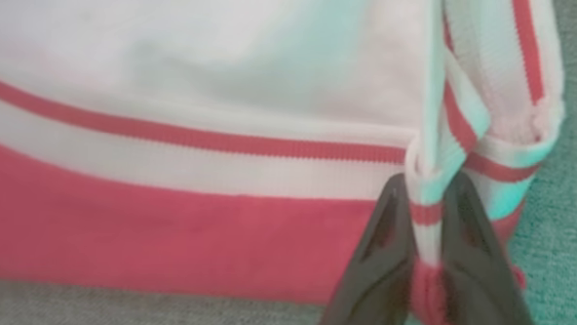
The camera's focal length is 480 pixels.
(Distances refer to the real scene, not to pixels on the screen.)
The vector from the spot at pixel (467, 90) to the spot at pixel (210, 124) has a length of five centimetres.
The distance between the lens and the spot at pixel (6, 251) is twelve centimetres.
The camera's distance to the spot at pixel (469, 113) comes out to nine centimetres.
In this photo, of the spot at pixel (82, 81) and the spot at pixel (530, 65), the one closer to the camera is the spot at pixel (530, 65).
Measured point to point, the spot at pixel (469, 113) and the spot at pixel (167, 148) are six centimetres apart.
